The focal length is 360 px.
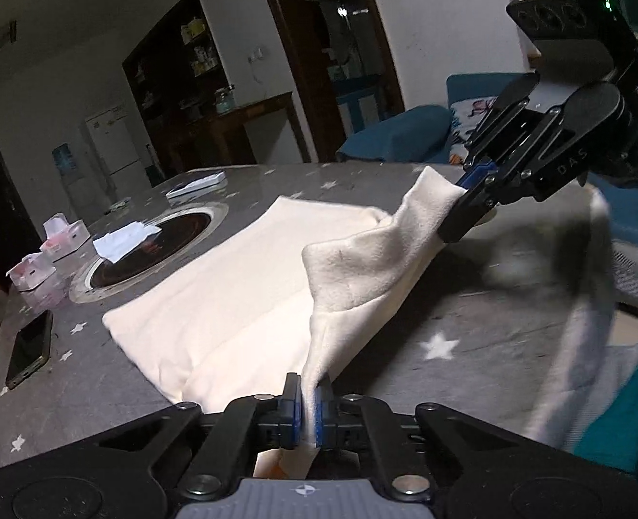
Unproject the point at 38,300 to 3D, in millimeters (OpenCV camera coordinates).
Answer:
(-535, 63, 525)

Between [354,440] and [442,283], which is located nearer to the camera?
[354,440]

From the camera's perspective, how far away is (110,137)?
12.216 ft

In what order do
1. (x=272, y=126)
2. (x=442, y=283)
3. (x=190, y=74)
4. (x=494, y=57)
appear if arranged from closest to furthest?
(x=442, y=283), (x=494, y=57), (x=272, y=126), (x=190, y=74)

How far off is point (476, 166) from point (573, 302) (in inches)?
4.45

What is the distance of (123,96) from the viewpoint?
4.017 metres

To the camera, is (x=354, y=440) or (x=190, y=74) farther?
(x=190, y=74)

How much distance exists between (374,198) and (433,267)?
18.1 centimetres

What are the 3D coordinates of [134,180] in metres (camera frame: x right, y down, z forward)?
(-2.329, -1.054, 4.068)

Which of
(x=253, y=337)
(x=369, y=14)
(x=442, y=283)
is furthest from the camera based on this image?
(x=369, y=14)

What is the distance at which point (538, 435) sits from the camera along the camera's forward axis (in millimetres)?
132

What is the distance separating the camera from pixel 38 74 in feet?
10.076

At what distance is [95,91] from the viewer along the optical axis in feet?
12.201

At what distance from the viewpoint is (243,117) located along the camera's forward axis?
7.460 ft

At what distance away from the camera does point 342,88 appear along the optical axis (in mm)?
3008

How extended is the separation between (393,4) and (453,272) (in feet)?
6.570

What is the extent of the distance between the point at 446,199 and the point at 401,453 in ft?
0.535

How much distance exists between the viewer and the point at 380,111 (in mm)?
3411

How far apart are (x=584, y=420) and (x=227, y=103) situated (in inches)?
120.04

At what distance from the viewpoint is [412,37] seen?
167.2 cm

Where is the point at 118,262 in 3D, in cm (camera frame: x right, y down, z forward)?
(-33.8, -0.1, 53.9)

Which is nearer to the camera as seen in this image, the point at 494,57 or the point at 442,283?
the point at 442,283

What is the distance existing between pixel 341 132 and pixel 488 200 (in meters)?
2.744
